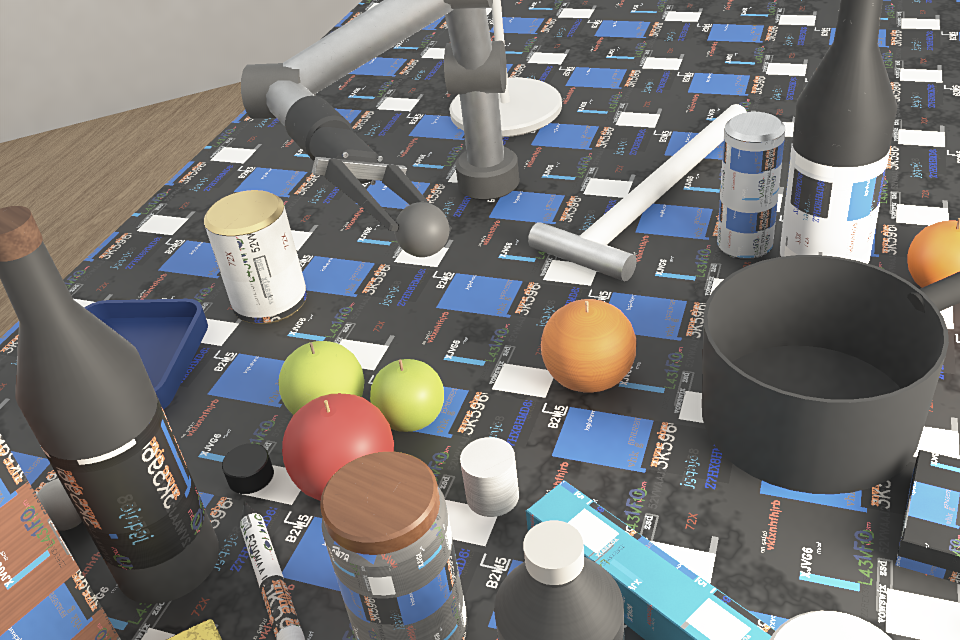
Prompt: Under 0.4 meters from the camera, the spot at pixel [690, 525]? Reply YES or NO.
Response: NO

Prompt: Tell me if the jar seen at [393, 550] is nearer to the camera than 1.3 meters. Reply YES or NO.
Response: YES

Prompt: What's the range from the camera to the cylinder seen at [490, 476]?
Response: The photo places the cylinder seen at [490, 476] at a depth of 0.694 meters.

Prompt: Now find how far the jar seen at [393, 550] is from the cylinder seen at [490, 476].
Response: The actual distance between the cylinder seen at [490, 476] and the jar seen at [393, 550] is close to 0.162 meters.

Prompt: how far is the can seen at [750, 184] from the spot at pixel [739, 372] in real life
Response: The 3D distance between the spot at pixel [739, 372] and the can seen at [750, 184] comes to 0.265 meters.

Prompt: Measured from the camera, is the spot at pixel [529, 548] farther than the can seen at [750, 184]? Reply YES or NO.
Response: NO

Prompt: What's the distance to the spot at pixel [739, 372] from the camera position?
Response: The spot at pixel [739, 372] sits 0.677 meters from the camera.

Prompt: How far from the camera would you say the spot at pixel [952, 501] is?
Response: Looking through the camera, the spot at pixel [952, 501] is about 0.655 meters away.

